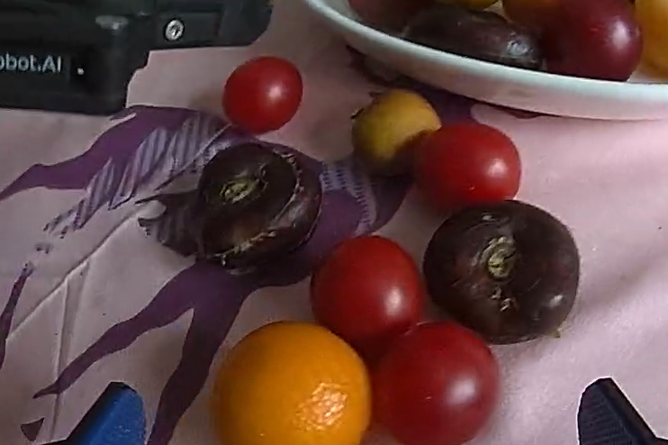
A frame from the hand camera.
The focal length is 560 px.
Guess how far the dark fruit near 502,266 is from the lens.
1: 1.0 in
2: 5.4 in
3: 1.8 in
4: 3.1 in
2
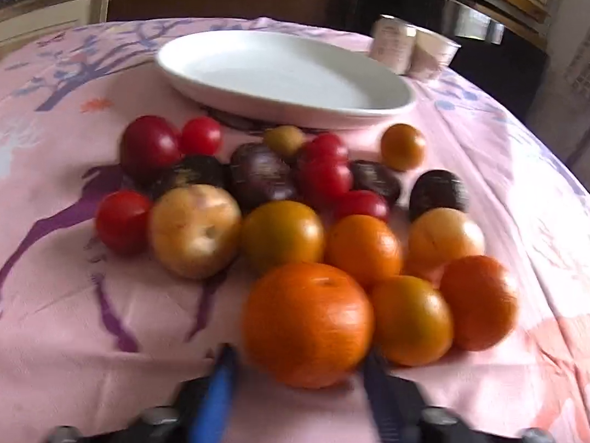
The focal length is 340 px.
Guess how far the large orange near 307,323 is from the lens.
1: 7.0 in
2: 4.1 in
2
